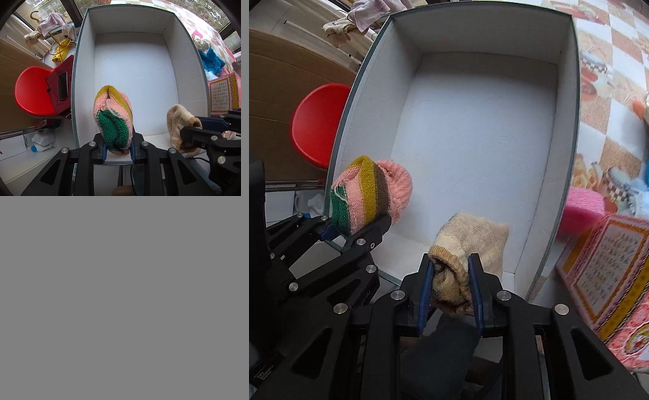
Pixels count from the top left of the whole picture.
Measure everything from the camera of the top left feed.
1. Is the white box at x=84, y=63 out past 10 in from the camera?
No.
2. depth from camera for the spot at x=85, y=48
5.4 in.
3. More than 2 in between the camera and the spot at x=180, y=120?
Yes.
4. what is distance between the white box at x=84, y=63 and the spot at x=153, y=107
6.4 in.
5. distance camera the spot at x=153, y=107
7.6 in.
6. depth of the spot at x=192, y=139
2.6 in.
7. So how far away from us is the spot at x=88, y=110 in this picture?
6.2 in.
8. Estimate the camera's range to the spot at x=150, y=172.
1.8 in.
